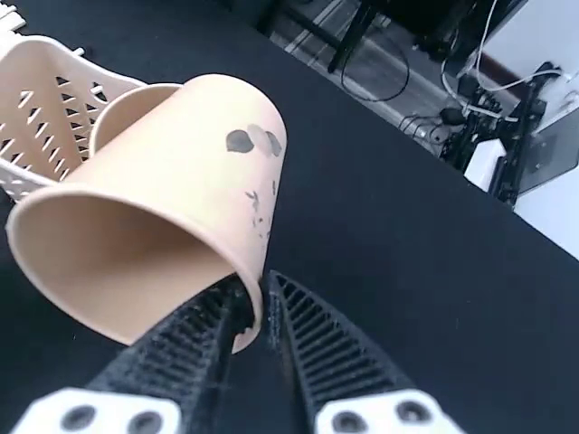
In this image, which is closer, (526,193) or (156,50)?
(156,50)

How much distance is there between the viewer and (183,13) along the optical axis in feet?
1.49

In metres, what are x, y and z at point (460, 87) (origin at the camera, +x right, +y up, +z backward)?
(0.687, 0.483, -1.599)

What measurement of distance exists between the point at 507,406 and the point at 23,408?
0.41 meters

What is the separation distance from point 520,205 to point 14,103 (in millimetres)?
1221

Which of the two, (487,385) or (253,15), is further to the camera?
(253,15)

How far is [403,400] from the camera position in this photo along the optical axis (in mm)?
79

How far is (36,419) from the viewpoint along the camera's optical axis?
0.234 ft

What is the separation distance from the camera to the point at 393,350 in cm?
37.9

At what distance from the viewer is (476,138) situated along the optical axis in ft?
4.57

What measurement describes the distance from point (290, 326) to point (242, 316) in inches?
0.95

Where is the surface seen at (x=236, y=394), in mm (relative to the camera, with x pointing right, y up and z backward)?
(-38, -147, -332)

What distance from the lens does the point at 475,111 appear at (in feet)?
4.89

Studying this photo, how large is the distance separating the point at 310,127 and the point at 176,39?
170mm

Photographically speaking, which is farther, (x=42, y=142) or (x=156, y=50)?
(x=156, y=50)

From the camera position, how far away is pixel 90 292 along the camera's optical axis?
15.5 centimetres

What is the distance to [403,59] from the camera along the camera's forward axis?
5.358ft
